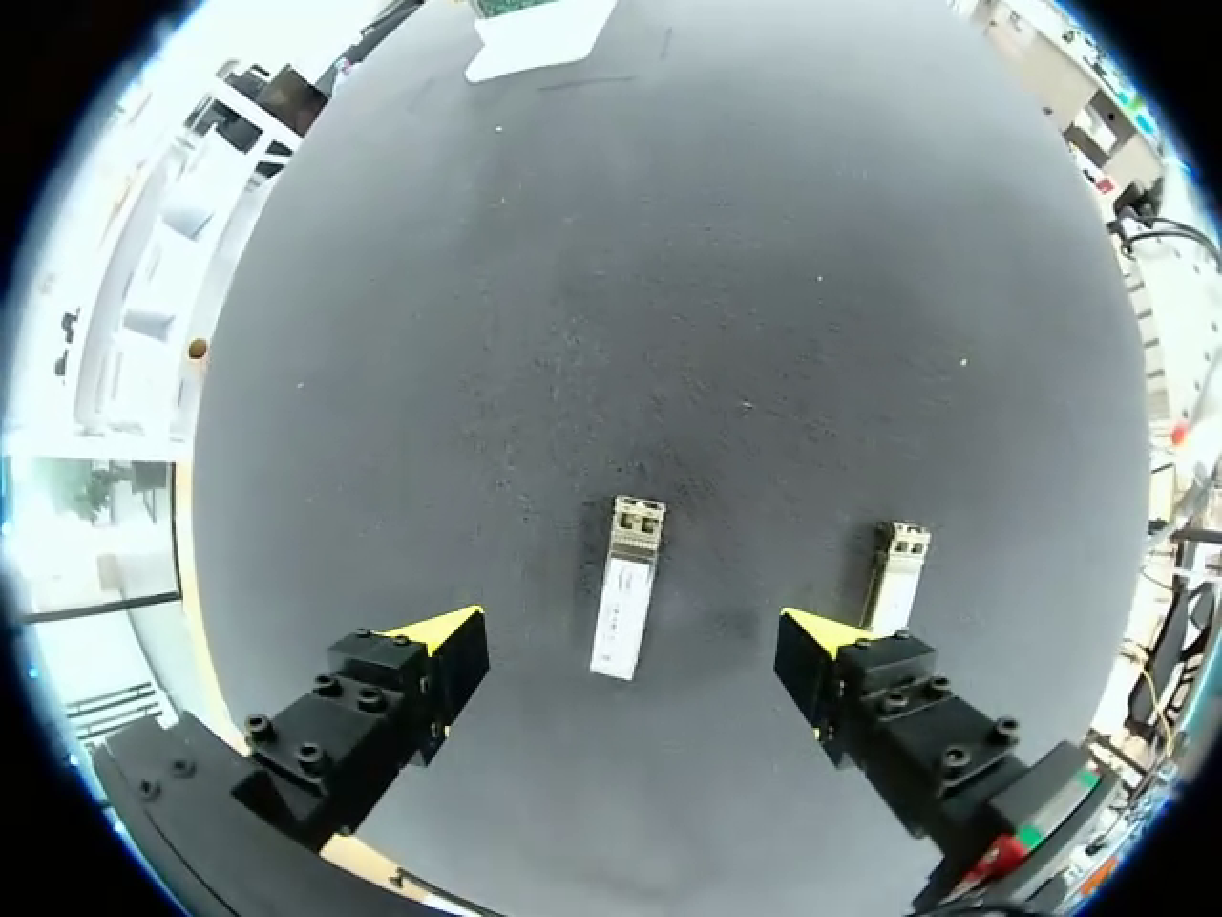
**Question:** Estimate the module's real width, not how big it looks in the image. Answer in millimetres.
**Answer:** 15 millimetres

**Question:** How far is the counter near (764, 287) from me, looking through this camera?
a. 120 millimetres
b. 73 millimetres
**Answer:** a

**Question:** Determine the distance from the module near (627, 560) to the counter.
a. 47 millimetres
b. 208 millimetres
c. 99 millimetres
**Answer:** c

